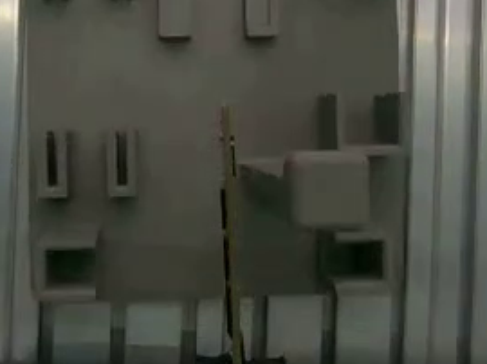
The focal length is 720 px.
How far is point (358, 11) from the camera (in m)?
0.41
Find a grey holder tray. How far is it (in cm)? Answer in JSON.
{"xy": [166, 15], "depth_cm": 38.8}
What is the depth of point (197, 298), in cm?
39.6
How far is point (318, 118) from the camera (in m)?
0.40
